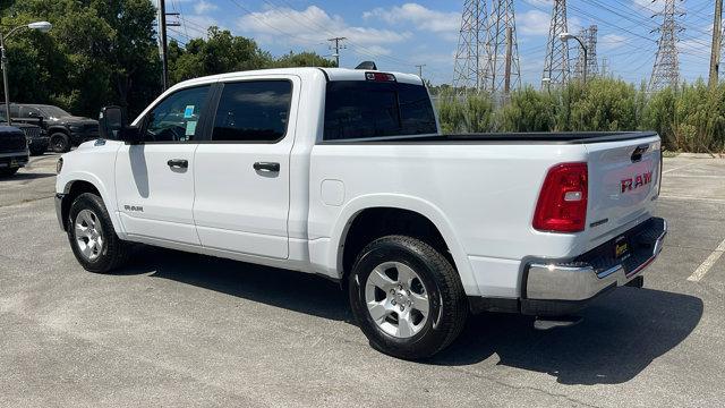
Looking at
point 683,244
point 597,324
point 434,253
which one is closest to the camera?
point 434,253

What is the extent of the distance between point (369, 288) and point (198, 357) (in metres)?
1.25

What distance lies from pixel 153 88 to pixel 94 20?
29.3 ft

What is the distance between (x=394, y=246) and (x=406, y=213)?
0.92ft

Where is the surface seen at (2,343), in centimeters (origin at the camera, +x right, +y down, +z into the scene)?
(-259, 101, 455)

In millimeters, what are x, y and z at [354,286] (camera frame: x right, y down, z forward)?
(-58, 563, 4332)

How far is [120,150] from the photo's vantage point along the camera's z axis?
5.84m

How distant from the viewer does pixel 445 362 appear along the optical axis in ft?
13.6

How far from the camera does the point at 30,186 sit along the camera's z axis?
14.2 meters

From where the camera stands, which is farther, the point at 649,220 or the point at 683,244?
the point at 683,244

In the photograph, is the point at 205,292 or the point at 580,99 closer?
the point at 205,292

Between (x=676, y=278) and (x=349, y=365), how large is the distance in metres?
3.61

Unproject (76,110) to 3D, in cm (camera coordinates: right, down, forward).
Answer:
(-1784, -583, 3944)

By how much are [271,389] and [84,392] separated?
1.11 meters

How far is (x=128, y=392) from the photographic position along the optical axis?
3762mm

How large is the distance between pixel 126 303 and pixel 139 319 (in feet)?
1.57

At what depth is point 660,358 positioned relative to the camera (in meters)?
4.14

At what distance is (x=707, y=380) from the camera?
3812 mm

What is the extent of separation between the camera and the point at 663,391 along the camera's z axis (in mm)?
3666

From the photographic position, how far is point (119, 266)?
636 cm

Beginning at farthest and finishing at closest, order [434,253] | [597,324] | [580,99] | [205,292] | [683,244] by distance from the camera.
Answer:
[580,99]
[683,244]
[205,292]
[597,324]
[434,253]

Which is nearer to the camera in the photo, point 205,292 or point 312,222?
point 312,222

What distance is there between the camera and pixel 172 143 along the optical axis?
17.8ft
